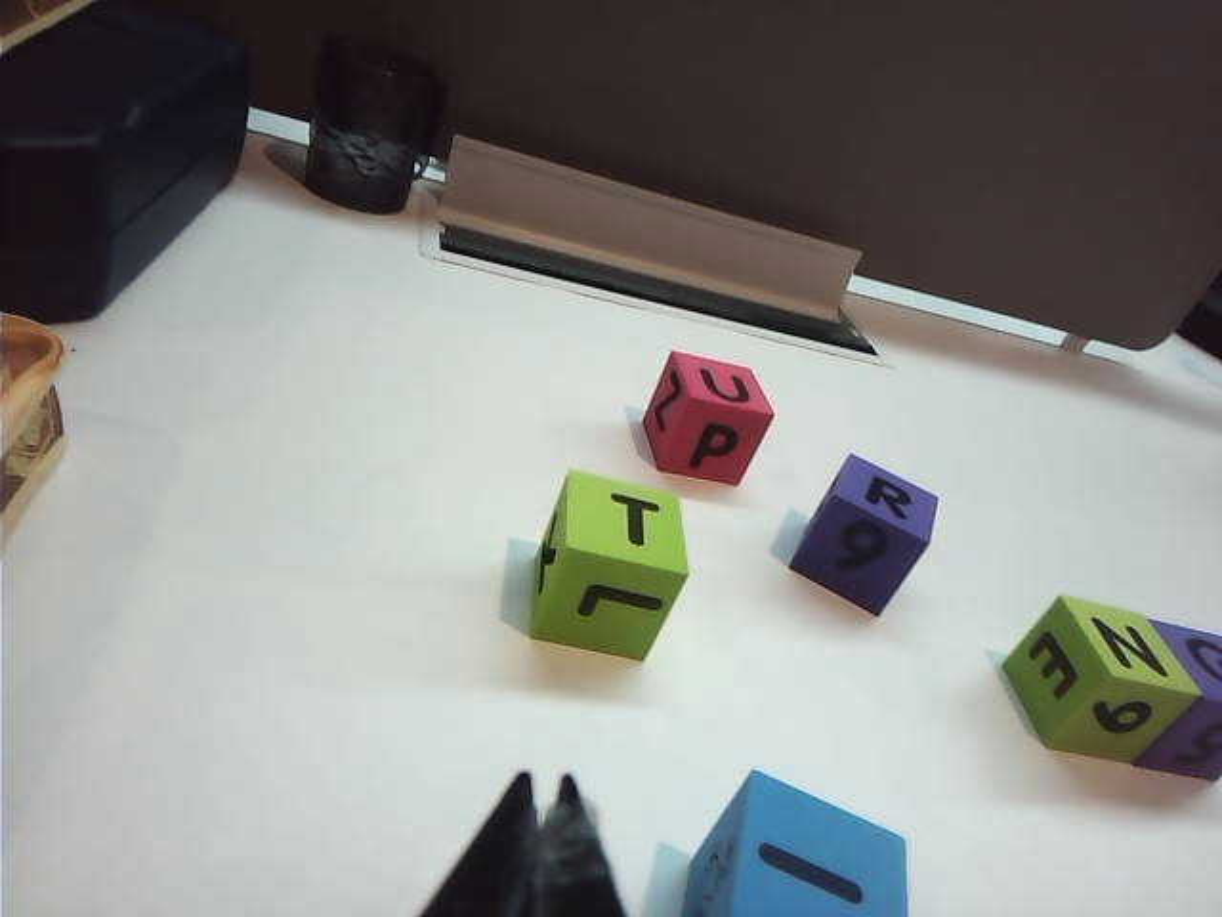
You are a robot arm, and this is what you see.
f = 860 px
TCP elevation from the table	17 cm.
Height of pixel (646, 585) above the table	4 cm.
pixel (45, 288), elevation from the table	2 cm.
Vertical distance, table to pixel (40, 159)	8 cm.
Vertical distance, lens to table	25 cm.
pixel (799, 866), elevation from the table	5 cm.
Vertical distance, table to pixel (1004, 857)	0 cm.
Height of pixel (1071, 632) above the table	4 cm.
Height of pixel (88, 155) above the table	8 cm.
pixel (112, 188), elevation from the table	6 cm.
